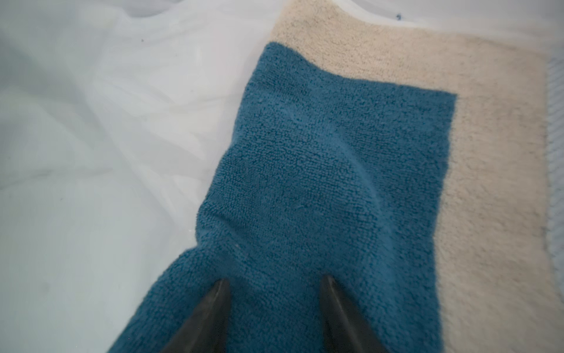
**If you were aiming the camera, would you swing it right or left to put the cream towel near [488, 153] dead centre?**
Right.

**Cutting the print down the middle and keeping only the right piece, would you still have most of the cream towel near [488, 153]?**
Yes.

